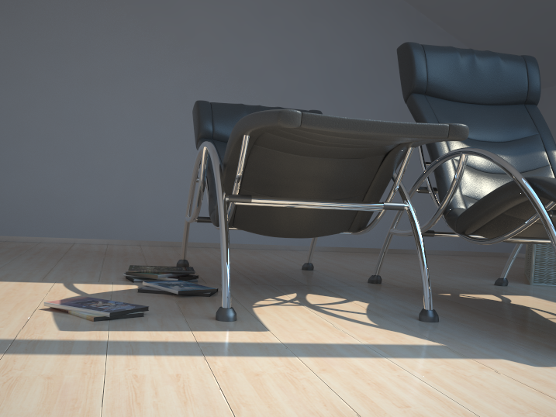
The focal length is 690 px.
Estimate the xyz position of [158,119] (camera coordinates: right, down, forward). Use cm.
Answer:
(-94, -70, 551)

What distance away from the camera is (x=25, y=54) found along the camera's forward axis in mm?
5284

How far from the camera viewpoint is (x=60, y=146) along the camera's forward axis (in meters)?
5.35

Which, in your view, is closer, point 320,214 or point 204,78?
point 320,214

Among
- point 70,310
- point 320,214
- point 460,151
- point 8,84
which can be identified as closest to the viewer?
point 70,310

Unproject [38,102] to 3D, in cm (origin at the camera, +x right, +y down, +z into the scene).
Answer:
(-181, -80, 531)

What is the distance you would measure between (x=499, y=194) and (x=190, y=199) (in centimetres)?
175

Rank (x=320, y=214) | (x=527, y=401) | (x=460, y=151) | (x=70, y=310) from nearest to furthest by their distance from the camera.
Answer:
(x=527, y=401)
(x=70, y=310)
(x=460, y=151)
(x=320, y=214)

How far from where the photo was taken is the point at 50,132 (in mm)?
5335

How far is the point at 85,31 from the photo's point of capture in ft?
17.6

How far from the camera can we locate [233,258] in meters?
4.75

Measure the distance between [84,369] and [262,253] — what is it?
12.3 feet

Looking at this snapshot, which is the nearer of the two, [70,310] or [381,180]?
[70,310]

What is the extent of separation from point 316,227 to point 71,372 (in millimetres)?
1636

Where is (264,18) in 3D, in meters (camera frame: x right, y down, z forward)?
(-0.11, -1.54, 5.68)

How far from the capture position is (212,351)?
6.13 ft

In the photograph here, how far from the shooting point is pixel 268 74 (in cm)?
570

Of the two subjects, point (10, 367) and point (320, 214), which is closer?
point (10, 367)

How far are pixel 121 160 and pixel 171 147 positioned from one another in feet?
1.33

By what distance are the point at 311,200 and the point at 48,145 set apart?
10.8 ft

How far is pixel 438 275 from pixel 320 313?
1.85 metres

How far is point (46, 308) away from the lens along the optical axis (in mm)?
2421

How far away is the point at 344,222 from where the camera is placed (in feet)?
10.1
